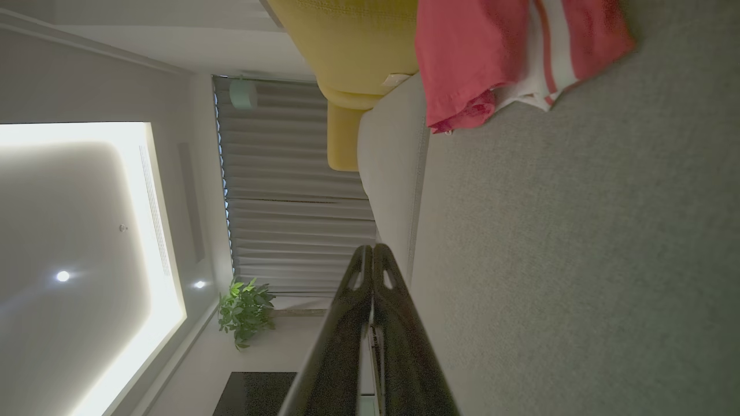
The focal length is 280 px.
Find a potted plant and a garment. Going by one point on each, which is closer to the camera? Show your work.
Potted plant: at (245, 307), depth: about 342.2 cm
Garment: at (517, 48), depth: about 14.5 cm
Compare the depths: 14.5 < 342.2
Closer: garment
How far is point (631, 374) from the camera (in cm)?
11.6
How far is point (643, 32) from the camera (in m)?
0.111
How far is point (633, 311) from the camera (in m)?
0.116
